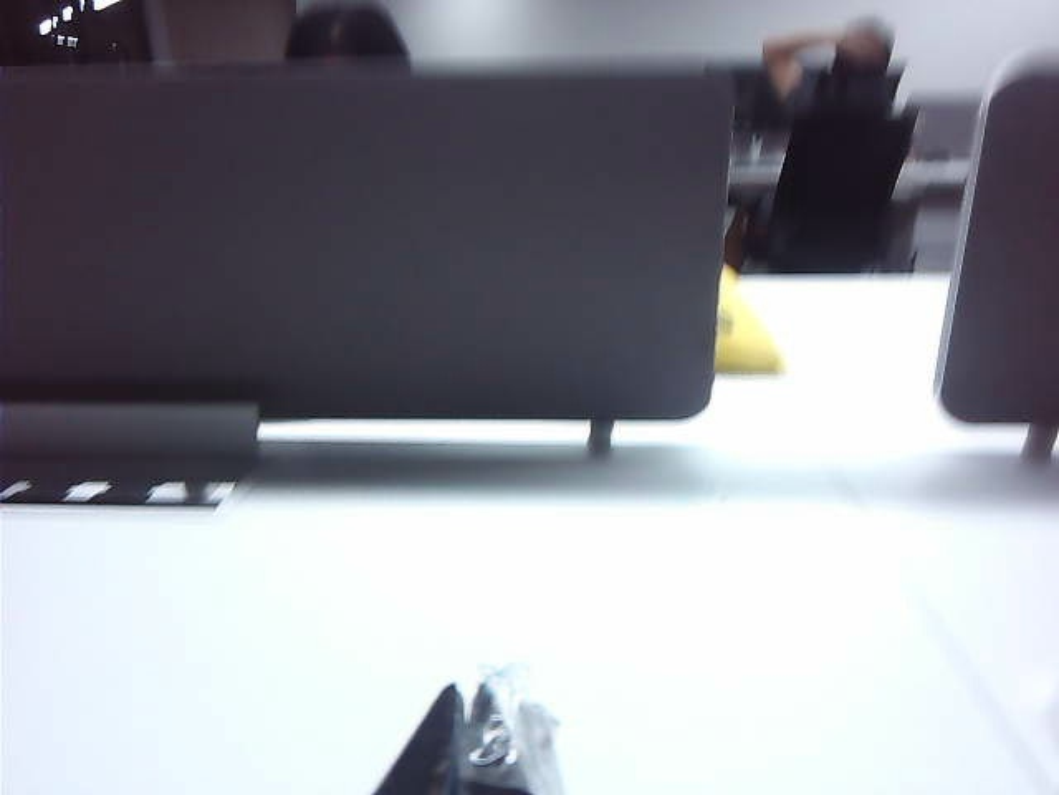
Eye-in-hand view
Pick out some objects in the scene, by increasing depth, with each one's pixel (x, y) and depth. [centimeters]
1. dark gray desk divider: [330, 240]; 63.7 cm
2. dark gray desk divider: [998, 361]; 65.2 cm
3. yellow bag: [745, 345]; 96.7 cm

